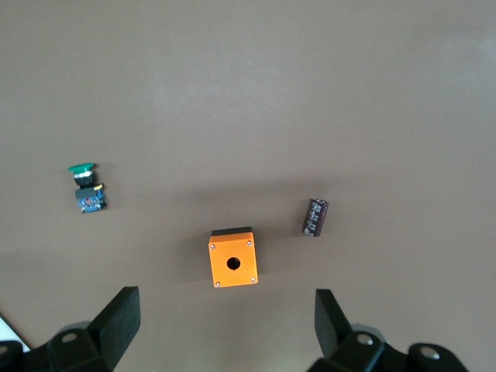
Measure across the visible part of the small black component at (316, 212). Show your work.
True size ≈ 6.6 cm
Edges: (310, 236), (320, 199)
Apparent size = √((320 − 310)² + (236 − 199)²) = 38 px
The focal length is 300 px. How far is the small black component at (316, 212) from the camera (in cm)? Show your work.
Depth = focal length × true size / apparent size = 300 × 6.6 / 38 = 52.1 cm
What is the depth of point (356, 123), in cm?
50.9
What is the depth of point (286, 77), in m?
0.49
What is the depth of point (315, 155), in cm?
51.7
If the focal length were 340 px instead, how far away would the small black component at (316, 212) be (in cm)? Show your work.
Depth = focal length × true size / apparent size = 340 × 6.6 / 38 = 59.1 cm
